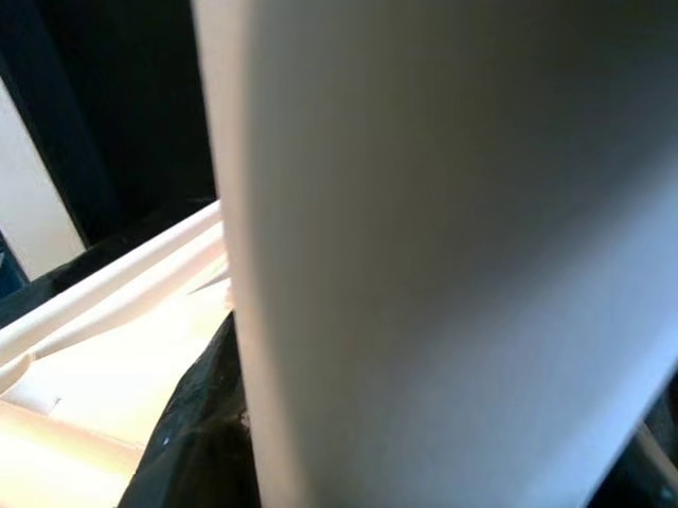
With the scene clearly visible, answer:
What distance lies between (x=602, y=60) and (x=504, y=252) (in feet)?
0.08

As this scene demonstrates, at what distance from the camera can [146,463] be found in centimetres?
6.0

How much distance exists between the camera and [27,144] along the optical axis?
77.4 cm

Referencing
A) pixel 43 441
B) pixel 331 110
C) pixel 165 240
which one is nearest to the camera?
pixel 331 110

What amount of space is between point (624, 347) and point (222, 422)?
0.06 m

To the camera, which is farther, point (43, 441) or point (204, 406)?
point (43, 441)

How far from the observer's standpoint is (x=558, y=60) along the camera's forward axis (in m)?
0.05

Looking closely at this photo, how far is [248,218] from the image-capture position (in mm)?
60

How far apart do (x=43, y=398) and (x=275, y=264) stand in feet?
0.83

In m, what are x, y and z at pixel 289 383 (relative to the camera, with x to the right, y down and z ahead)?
(-0.007, 0.020, 0.063)

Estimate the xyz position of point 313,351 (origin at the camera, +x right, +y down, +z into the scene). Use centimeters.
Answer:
(-0.4, 1.5, 6.0)

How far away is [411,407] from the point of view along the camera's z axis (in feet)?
0.20

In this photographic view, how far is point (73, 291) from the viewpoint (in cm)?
32.5

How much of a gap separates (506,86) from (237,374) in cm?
5.6

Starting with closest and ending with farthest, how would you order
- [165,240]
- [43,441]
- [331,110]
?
1. [331,110]
2. [43,441]
3. [165,240]

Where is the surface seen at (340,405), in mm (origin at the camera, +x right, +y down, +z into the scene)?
(0, 23, 62)

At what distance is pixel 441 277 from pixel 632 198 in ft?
0.08

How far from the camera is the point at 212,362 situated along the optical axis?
70 mm

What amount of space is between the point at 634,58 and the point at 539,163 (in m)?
0.01

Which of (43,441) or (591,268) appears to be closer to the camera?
(591,268)

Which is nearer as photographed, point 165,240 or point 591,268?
point 591,268

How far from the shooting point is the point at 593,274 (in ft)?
0.18

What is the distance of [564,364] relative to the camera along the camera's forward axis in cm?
6.0
